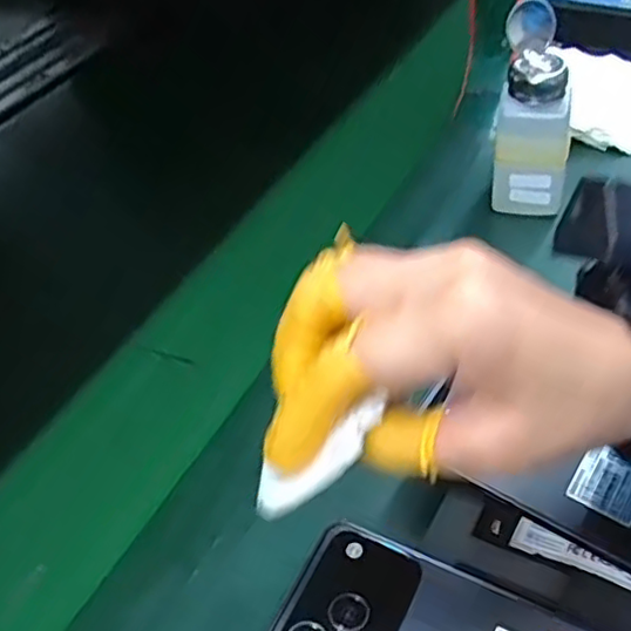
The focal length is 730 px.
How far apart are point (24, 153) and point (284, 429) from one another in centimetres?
119.9

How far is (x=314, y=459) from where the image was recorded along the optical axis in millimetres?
241

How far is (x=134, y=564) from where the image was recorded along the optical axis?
0.38 metres

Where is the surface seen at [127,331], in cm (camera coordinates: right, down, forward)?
(-34.1, 4.6, 146.9)

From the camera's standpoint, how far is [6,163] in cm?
132.2

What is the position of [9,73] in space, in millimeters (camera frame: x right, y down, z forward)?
(-282, -219, 816)

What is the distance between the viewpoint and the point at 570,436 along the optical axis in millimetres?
225

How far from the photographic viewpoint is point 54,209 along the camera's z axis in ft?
4.50

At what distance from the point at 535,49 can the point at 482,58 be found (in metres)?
0.14

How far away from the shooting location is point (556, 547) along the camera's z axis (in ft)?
1.10

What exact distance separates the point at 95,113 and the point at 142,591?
1.06 metres

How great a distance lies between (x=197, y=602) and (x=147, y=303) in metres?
1.15

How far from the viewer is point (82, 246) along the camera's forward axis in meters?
1.40

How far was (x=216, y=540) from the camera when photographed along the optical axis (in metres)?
0.38

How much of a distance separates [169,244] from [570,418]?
1.27m

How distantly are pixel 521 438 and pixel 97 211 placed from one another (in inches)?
49.65

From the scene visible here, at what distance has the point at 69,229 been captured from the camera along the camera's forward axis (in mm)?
1389

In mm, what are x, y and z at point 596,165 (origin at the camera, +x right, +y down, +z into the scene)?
(236, -121, 609)
